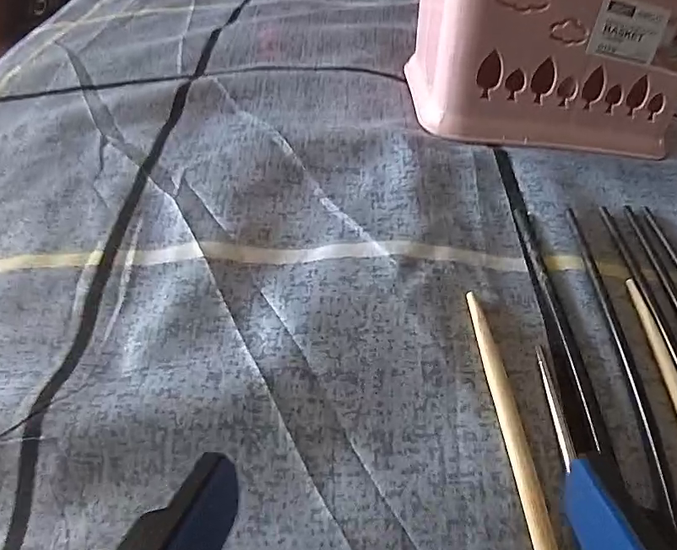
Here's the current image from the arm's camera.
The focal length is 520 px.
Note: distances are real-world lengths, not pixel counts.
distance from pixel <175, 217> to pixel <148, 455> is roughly 9.9 centimeters
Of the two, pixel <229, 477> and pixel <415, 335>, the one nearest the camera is pixel <229, 477>.
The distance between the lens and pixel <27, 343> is 15.9 centimeters.
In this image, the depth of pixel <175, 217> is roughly 19.9 centimeters.
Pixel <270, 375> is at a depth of 15.0 centimeters.
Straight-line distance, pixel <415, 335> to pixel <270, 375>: 4.7 centimeters.
